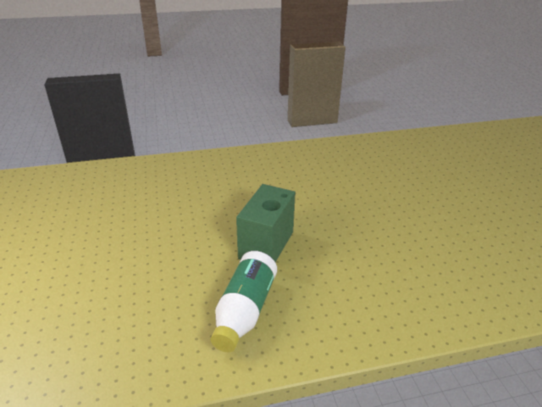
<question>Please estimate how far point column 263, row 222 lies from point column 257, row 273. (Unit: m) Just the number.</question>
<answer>0.073</answer>
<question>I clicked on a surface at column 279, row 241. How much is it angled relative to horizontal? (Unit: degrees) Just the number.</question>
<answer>90</answer>
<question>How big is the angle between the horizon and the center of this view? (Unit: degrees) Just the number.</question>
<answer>36</answer>
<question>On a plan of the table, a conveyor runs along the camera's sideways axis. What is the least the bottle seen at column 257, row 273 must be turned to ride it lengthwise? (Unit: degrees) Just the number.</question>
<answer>73</answer>
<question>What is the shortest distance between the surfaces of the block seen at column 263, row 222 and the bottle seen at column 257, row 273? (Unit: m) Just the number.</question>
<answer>0.025</answer>
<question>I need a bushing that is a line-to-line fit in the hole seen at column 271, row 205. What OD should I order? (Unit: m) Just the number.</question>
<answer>0.027</answer>
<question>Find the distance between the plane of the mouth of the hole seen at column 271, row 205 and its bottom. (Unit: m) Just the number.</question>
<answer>0.015</answer>
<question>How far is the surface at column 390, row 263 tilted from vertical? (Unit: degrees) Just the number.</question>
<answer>90</answer>
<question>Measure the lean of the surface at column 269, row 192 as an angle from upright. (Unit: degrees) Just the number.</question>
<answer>90</answer>
